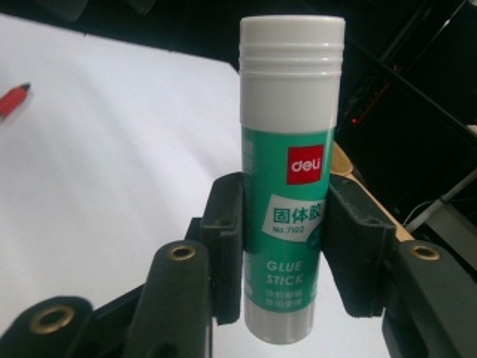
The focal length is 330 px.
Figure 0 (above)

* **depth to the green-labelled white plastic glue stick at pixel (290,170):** 8.1 cm
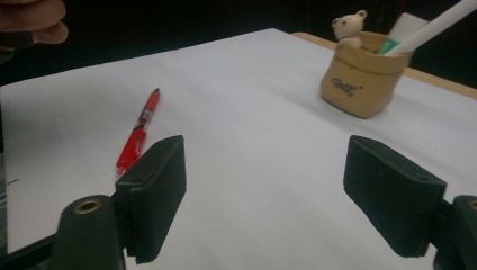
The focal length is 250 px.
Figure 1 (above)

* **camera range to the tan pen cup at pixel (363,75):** 26.3 cm
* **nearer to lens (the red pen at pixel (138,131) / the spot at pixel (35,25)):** the spot at pixel (35,25)
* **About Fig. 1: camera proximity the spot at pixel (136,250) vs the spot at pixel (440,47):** the spot at pixel (136,250)
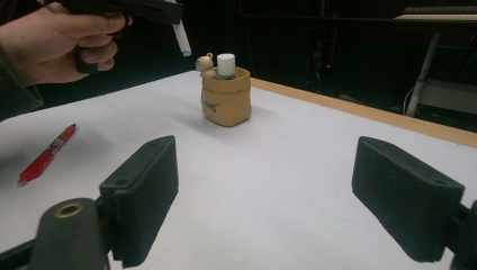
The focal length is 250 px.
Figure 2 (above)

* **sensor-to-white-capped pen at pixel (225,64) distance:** 35.1 cm
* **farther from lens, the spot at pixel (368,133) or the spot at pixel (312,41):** the spot at pixel (312,41)
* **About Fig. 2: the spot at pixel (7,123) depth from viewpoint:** 43.2 cm
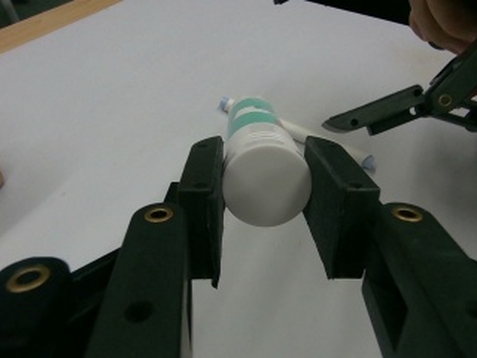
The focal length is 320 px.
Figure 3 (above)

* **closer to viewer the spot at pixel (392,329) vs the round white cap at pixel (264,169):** the spot at pixel (392,329)
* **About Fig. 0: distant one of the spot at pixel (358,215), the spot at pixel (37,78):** the spot at pixel (37,78)
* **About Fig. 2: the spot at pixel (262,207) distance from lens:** 24.0 cm
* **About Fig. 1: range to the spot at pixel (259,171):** 21.8 cm
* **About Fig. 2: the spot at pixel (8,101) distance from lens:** 27.7 cm
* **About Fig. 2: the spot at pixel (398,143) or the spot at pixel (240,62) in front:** the spot at pixel (398,143)
